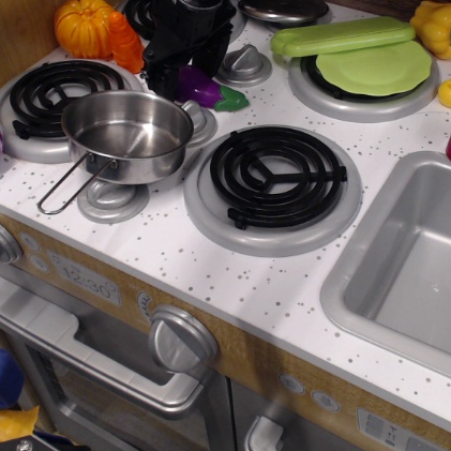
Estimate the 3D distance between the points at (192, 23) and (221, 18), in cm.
5.1
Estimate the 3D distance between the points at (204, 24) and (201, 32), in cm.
0.9
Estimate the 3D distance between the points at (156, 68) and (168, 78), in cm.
1.3
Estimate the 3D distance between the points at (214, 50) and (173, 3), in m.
0.07
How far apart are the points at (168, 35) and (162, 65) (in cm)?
2.5
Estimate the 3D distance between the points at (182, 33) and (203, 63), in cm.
7.6
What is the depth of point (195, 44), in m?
0.53
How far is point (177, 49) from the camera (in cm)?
52.5
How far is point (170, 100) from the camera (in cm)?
57.1
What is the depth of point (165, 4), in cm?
51.8
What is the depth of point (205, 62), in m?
0.60
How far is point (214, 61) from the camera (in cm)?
58.5
